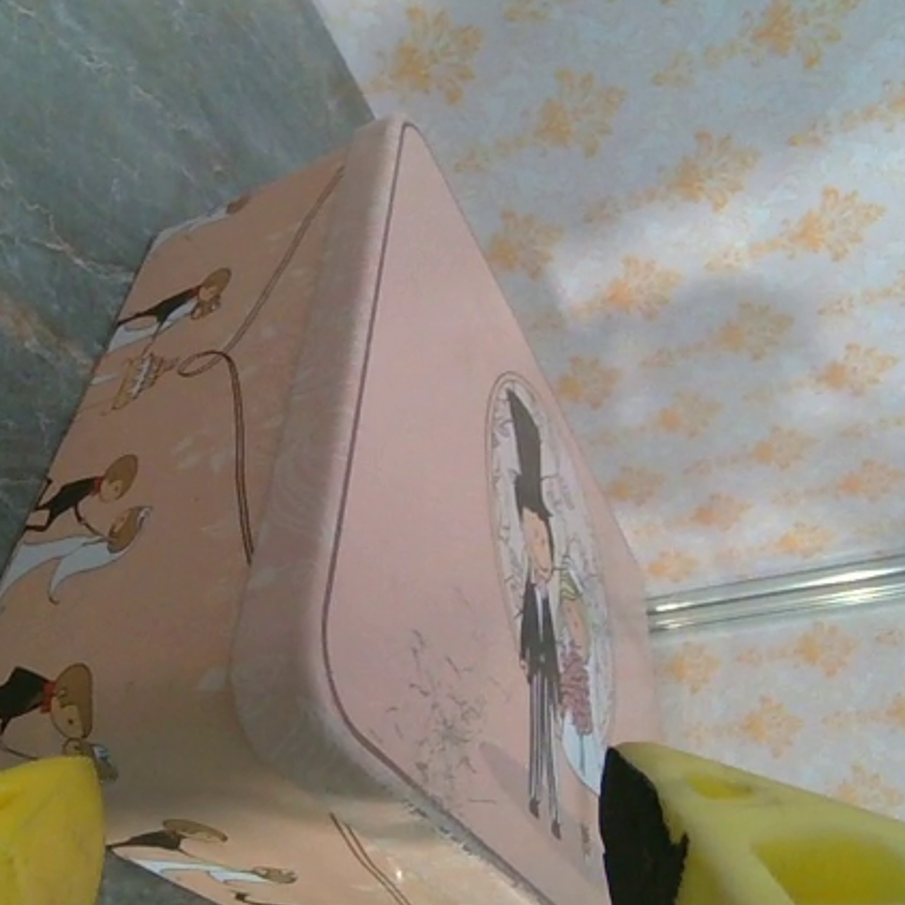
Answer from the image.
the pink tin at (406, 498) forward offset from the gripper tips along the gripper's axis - 7 centimetres.
